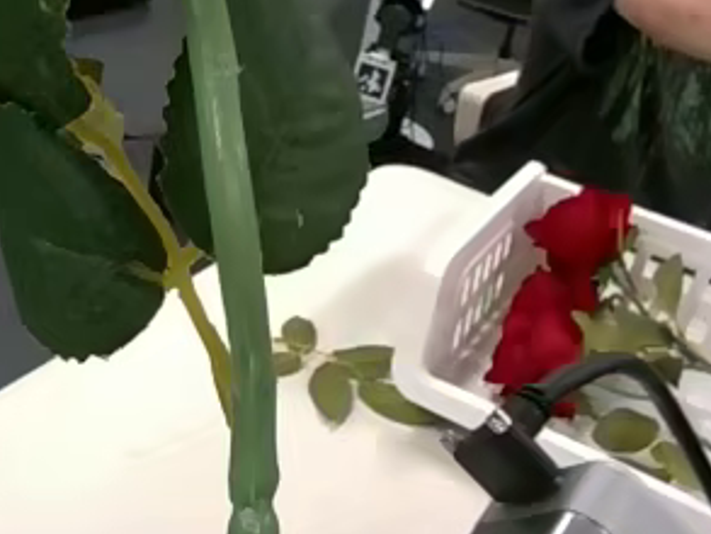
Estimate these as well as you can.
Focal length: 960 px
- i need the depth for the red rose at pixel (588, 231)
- 79.0 centimetres.
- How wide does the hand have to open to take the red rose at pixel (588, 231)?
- 8.5 centimetres.
